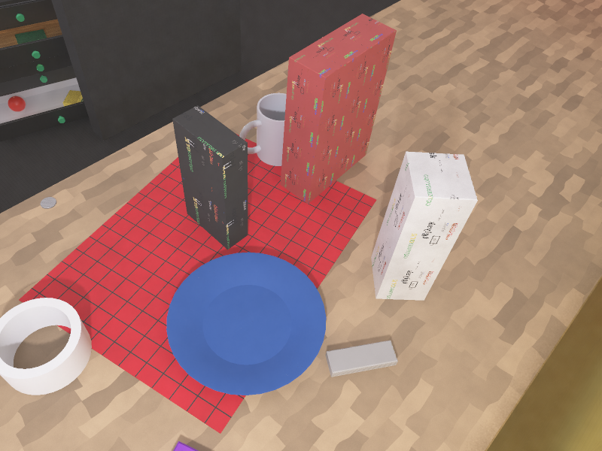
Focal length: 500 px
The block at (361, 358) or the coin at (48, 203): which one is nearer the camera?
Should be the block.
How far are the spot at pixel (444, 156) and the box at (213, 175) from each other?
They're about 27.1 cm apart.
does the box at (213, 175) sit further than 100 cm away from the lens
No
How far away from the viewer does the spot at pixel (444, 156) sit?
The depth is 55.8 cm.
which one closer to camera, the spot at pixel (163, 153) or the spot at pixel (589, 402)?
The spot at pixel (589, 402), it seems.
